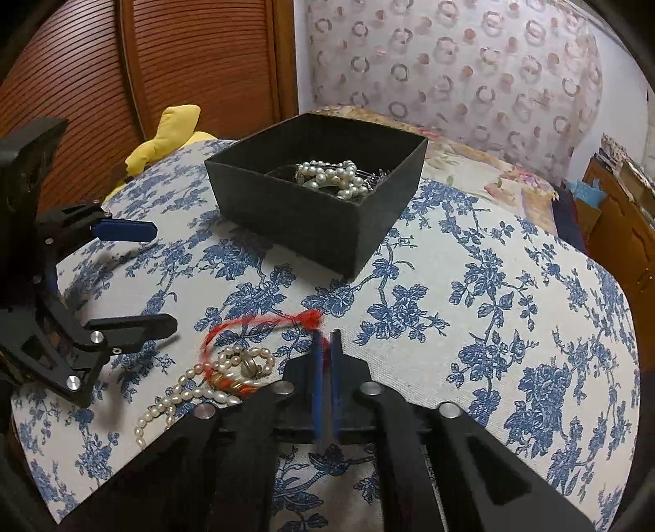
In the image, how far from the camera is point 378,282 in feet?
0.509

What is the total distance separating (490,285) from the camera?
0.493ft

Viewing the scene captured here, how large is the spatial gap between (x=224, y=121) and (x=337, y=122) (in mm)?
940

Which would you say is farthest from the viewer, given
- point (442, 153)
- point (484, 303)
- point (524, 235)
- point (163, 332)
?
point (442, 153)

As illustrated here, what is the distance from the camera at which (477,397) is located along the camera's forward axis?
4.15 inches

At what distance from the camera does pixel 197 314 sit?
0.143 m

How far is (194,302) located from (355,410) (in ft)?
0.409

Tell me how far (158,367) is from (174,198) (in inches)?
7.60

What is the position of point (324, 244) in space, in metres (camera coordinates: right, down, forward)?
(-0.001, -0.018, 0.146)

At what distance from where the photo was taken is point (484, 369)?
0.375 feet

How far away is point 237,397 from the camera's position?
0.368 ft

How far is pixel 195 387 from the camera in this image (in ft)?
0.366

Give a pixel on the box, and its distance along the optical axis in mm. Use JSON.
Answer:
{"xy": [311, 221], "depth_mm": 138}

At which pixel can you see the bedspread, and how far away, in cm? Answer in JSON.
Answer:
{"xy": [511, 327], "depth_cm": 12.9}

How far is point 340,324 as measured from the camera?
0.138 m

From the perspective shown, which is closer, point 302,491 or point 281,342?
point 302,491

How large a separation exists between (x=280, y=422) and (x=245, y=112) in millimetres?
1228

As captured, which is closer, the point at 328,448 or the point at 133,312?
the point at 328,448

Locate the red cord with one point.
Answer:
[310,318]

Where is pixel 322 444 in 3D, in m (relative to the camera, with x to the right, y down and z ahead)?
(-0.002, 0.078, 0.098)
